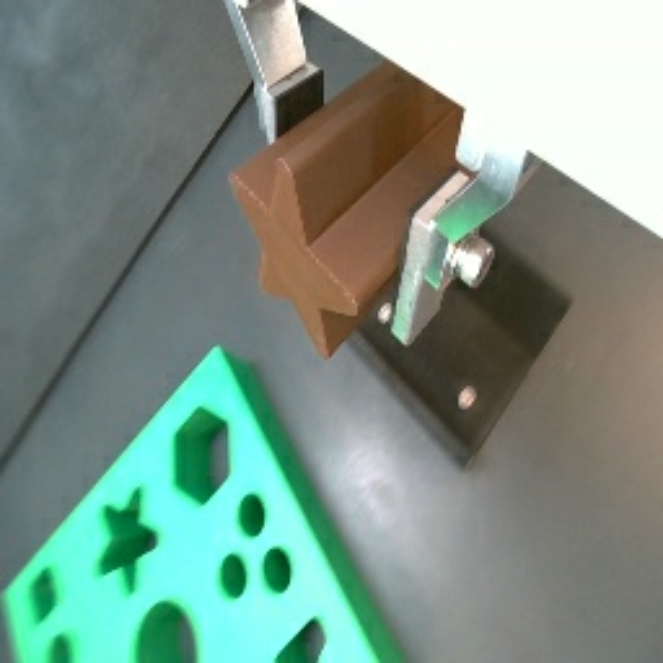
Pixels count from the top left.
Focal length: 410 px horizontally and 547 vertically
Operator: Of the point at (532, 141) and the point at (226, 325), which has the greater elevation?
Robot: the point at (532, 141)
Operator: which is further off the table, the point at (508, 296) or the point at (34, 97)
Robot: the point at (34, 97)
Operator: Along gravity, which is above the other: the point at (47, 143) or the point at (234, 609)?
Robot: the point at (47, 143)
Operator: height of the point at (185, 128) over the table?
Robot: approximately 2.5 cm
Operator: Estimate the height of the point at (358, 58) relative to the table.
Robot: approximately 0.0 cm
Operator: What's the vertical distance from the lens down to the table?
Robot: approximately 31.0 cm
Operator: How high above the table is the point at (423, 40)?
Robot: approximately 24.4 cm
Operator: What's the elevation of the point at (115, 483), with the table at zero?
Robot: approximately 4.9 cm
